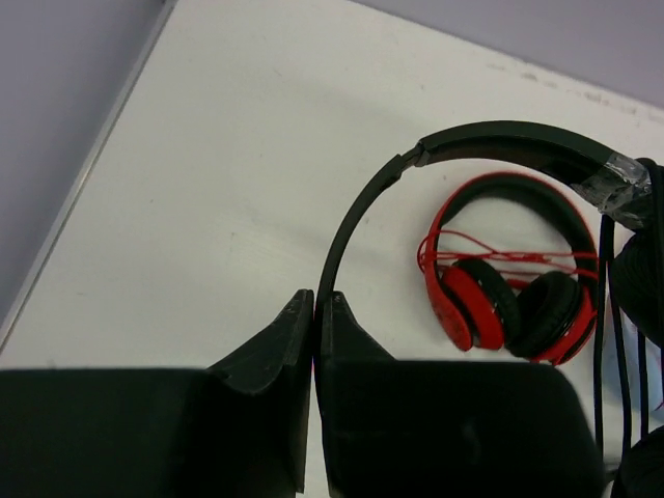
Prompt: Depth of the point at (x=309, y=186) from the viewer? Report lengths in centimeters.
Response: The camera sees the point at (x=309, y=186) at a depth of 44.2 cm.

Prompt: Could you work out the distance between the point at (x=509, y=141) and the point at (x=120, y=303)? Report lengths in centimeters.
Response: The vector from the point at (x=509, y=141) to the point at (x=120, y=303) has a length of 41.9 cm.

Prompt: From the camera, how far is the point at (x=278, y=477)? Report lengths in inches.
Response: The distance from the camera to the point at (x=278, y=477) is 2.9 in.

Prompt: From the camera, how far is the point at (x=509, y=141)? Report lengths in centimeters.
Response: The depth of the point at (x=509, y=141) is 13.4 cm.

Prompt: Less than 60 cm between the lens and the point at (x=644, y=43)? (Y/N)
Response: Y.

